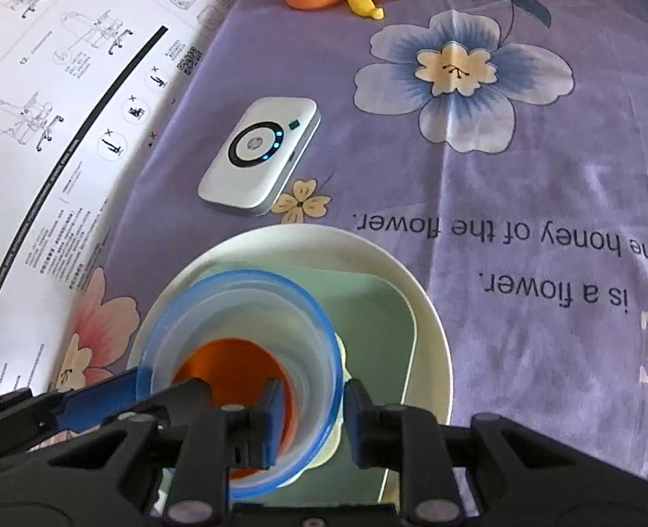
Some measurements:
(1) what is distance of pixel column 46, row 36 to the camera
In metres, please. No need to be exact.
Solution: 0.33
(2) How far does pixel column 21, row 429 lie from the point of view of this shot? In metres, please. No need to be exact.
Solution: 0.14
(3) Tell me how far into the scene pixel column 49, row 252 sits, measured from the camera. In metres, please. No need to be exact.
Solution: 0.33
